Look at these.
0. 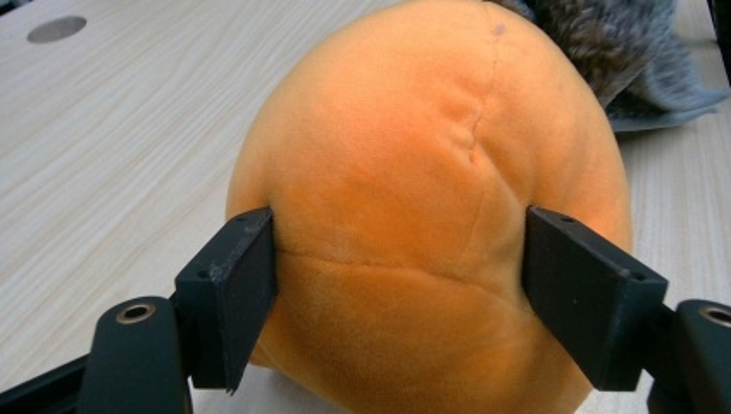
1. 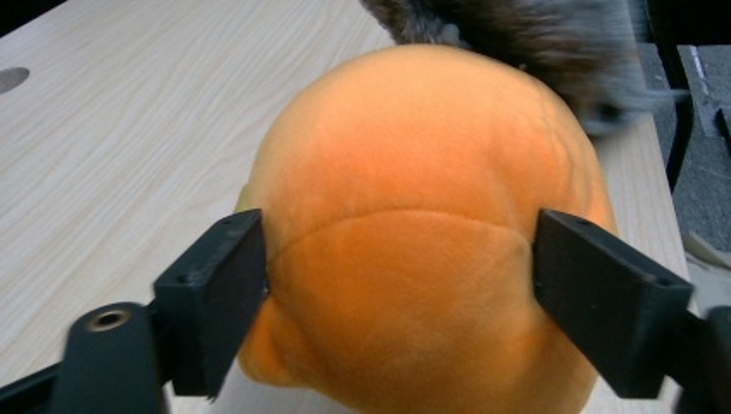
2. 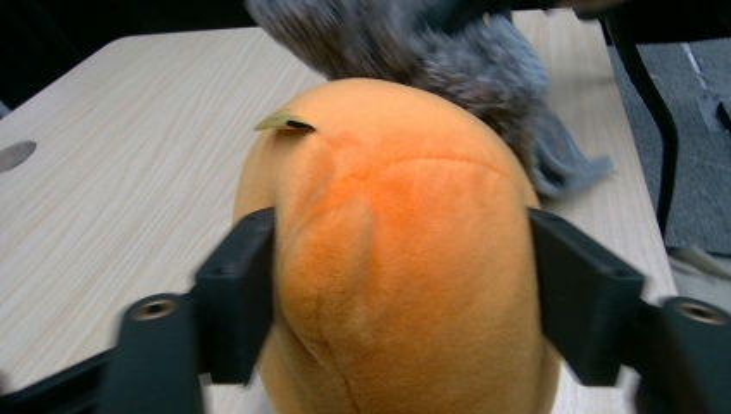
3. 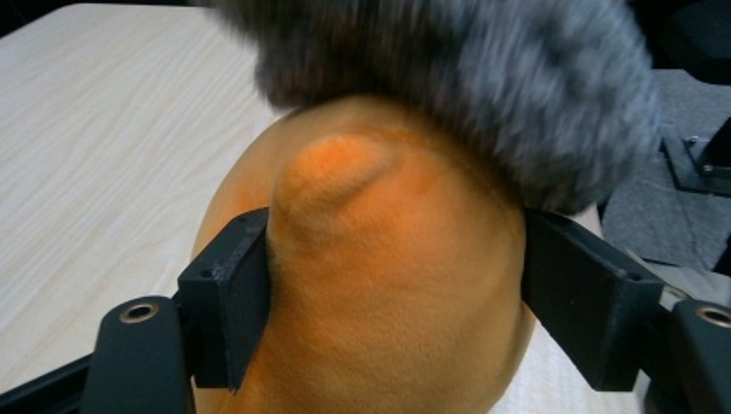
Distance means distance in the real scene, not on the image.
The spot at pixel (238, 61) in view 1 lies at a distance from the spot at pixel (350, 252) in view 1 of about 28.4 centimeters.
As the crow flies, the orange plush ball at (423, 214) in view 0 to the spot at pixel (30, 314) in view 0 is 18.6 centimeters.
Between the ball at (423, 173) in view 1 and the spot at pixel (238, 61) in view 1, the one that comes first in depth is the ball at (423, 173) in view 1.
